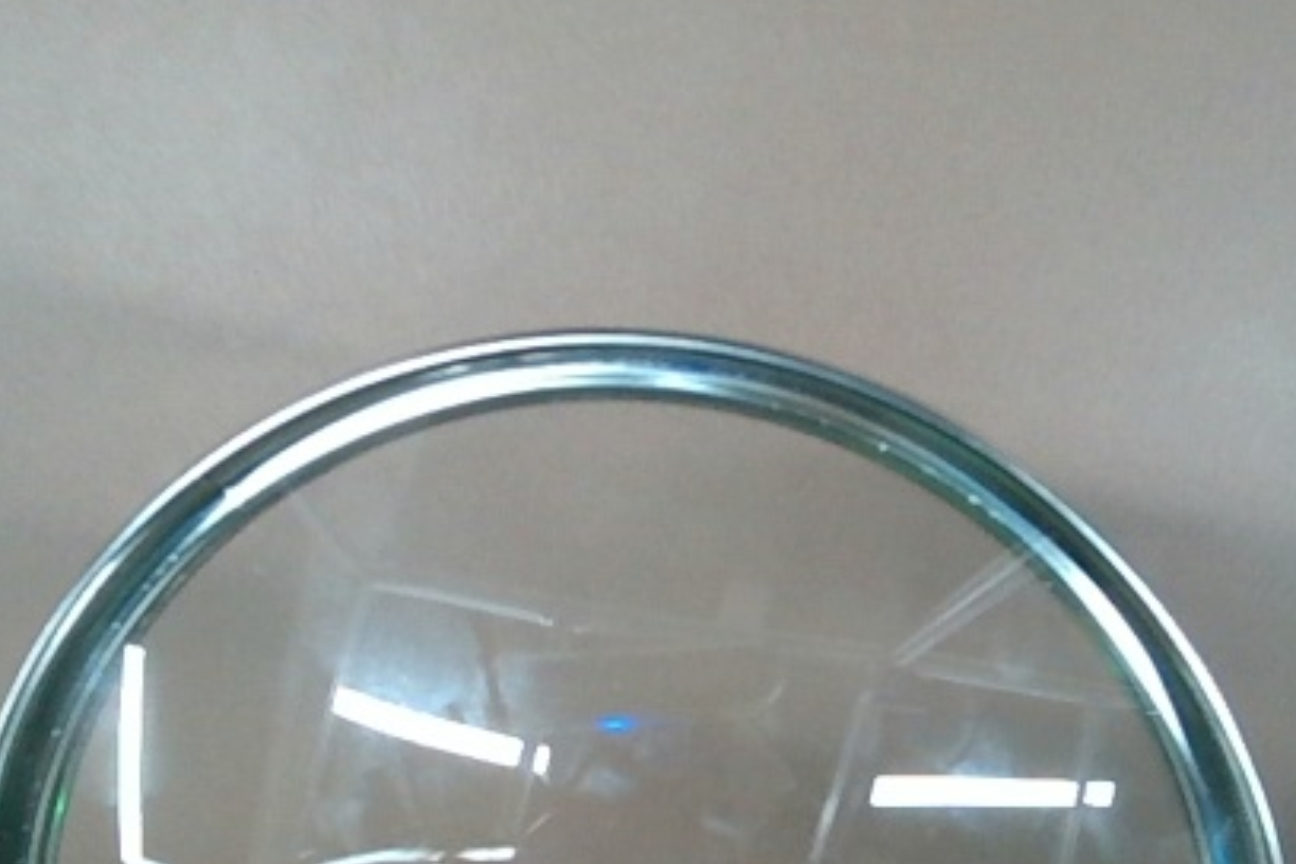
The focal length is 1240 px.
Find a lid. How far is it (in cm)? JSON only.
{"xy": [675, 646], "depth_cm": 36.3}
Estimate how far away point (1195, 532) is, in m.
0.37
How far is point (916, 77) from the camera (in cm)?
34.7
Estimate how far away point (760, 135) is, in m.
0.35
